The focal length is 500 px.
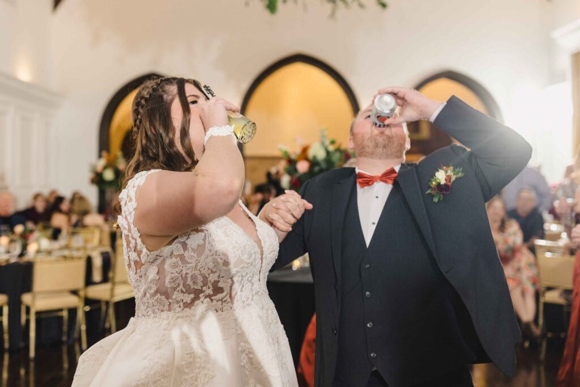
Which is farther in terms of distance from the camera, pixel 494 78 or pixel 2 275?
pixel 494 78

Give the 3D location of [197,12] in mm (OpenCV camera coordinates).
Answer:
(-1596, -3124, 8594)

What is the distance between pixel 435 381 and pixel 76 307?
169 inches

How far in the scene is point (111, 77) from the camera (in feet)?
28.7

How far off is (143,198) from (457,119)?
1.26 metres

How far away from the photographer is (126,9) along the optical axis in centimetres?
863

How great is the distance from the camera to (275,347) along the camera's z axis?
1.58 meters

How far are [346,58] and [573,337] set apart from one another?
6222mm

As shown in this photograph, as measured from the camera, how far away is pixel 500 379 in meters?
3.97

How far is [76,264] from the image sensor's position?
15.7 ft

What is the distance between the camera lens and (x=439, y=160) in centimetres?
212

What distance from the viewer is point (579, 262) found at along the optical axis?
3465mm

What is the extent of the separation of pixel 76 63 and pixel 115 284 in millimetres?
5046

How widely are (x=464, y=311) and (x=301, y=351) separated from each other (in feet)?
5.08

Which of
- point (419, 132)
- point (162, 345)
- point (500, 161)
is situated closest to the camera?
point (162, 345)

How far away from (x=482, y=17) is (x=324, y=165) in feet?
18.9

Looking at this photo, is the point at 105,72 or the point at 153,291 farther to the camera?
the point at 105,72

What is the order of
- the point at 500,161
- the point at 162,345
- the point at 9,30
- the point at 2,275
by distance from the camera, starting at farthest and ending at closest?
the point at 9,30
the point at 2,275
the point at 500,161
the point at 162,345

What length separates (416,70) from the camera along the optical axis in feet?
27.7

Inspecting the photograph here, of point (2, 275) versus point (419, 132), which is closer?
point (2, 275)

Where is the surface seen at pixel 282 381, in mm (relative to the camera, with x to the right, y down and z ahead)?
(-23, 574, 1522)

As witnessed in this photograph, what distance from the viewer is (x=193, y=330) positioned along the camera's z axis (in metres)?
1.43

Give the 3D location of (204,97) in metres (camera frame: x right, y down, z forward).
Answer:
(-0.27, -0.31, 1.60)
